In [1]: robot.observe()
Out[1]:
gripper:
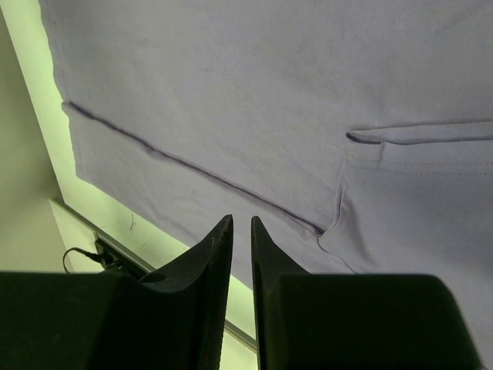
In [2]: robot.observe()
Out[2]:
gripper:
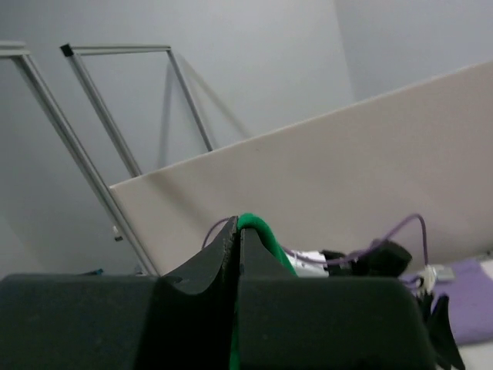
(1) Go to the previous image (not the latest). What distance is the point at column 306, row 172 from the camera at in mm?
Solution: 239
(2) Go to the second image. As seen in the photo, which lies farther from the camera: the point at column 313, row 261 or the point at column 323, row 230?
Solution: point at column 323, row 230
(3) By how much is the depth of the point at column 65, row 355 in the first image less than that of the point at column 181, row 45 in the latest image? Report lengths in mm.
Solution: 1776
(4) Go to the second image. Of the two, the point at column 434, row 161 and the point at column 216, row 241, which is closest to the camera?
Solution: point at column 216, row 241
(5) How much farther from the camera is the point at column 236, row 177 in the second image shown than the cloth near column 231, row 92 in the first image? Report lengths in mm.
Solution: 556
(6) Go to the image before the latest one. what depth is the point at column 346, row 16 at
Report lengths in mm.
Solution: 179
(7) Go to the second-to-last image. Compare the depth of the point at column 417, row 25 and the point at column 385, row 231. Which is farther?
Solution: point at column 385, row 231
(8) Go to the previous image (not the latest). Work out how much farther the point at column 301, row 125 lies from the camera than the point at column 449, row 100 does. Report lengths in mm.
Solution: 61
